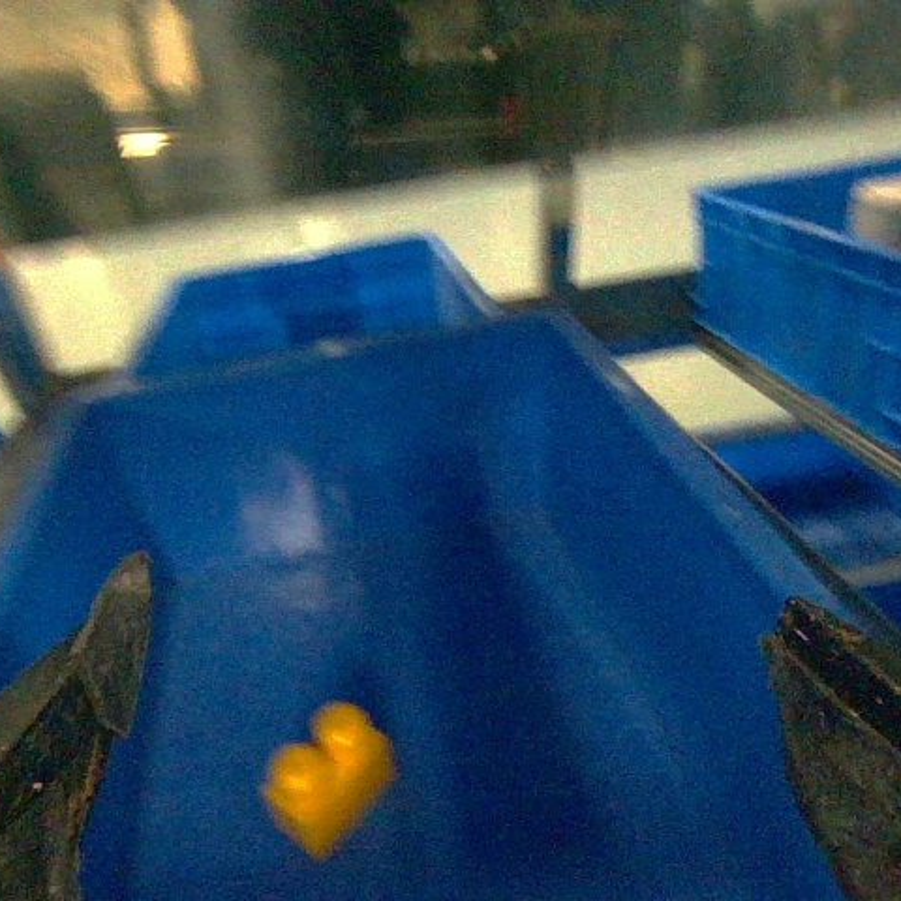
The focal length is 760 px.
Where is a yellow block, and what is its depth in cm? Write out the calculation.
Pixel: (327, 772)
Edge pixels: (296, 744), (365, 813)
Apparent size = √((365 - 296)² + (813 - 744)²) = 98 px
Actual size ≈ 5.3 cm
Distance = focal length × actual size / apparent size = 760 × 5.3 / 98 = 41.1 cm
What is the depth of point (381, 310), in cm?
96.0
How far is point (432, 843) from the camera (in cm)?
39.7
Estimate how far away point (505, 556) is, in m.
0.571
